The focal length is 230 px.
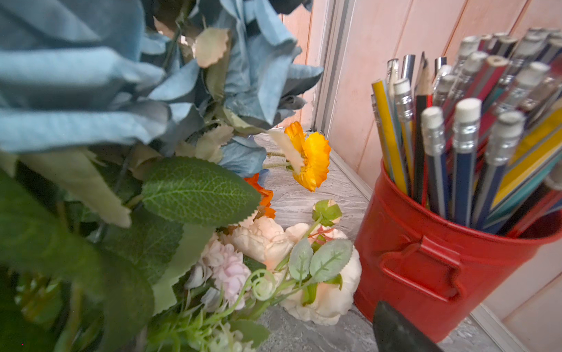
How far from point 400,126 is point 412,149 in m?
0.013

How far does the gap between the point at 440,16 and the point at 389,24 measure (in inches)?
3.05

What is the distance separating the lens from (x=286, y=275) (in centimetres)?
17.1

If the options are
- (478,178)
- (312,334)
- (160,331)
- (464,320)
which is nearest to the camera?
(160,331)

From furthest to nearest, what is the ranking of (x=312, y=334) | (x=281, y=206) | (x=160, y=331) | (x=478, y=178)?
(x=281, y=206), (x=312, y=334), (x=478, y=178), (x=160, y=331)

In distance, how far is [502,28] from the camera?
0.223m

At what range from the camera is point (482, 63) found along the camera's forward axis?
4.10 inches

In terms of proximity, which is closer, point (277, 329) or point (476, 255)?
point (476, 255)

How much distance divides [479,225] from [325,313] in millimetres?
114

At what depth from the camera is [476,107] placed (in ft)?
0.305

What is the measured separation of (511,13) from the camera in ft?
0.708

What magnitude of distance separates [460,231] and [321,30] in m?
0.404

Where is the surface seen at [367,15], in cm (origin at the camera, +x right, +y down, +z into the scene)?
(12.9, -22.7, 37.1)

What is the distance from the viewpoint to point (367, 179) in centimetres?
40.2

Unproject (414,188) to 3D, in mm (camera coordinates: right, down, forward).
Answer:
(75, 7, 137)

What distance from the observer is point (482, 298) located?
0.152 meters

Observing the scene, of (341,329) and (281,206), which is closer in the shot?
(341,329)

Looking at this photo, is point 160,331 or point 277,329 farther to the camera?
point 277,329

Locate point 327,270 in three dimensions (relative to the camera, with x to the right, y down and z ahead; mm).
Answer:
(33, 64, 168)

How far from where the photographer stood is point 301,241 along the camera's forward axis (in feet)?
0.596

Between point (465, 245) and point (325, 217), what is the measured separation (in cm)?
11.1

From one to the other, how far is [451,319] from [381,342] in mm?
119

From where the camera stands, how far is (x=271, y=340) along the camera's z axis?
18.0 centimetres
